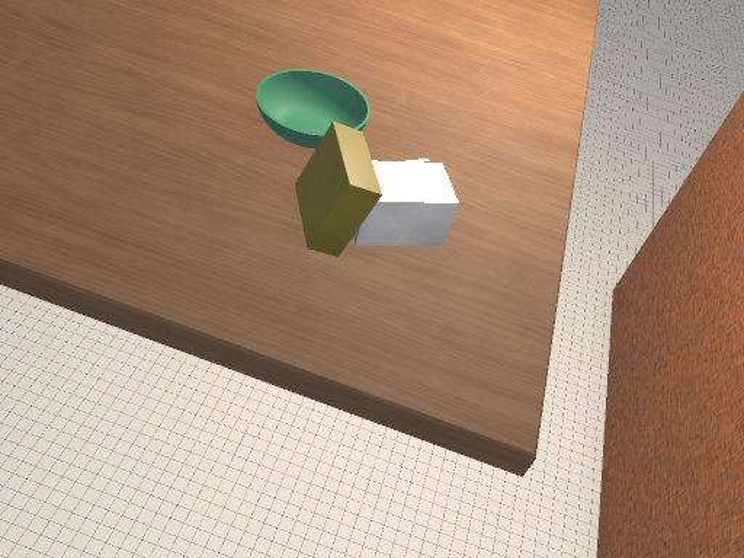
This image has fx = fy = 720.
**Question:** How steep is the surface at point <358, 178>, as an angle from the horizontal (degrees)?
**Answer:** approx. 18 deg

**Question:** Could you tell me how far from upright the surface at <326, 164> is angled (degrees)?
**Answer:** approx. 19 deg

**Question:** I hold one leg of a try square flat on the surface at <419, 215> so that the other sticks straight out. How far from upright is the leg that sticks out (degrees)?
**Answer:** approx. 90 deg

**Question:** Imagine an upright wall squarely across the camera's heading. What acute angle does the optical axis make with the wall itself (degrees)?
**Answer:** approx. 45 deg

